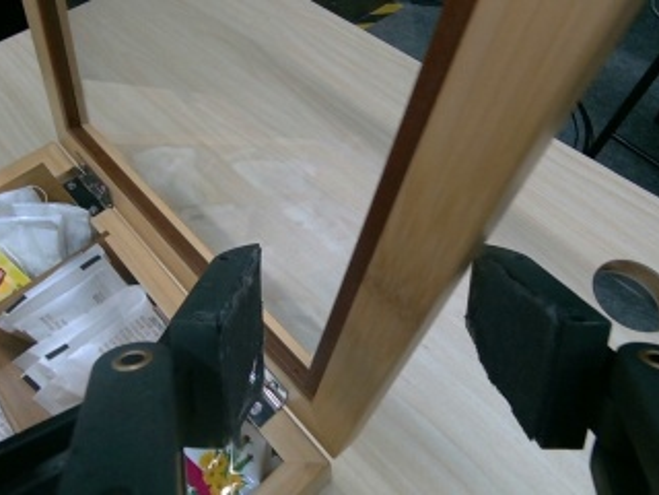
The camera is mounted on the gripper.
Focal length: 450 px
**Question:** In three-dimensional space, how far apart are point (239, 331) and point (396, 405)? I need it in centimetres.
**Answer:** 19 centimetres

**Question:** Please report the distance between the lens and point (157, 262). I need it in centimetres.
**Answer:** 21 centimetres

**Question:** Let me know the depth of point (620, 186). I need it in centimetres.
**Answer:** 33 centimetres

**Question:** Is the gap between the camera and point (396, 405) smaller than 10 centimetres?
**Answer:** no

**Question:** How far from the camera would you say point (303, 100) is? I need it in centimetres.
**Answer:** 38 centimetres

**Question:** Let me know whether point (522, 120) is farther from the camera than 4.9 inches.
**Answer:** no

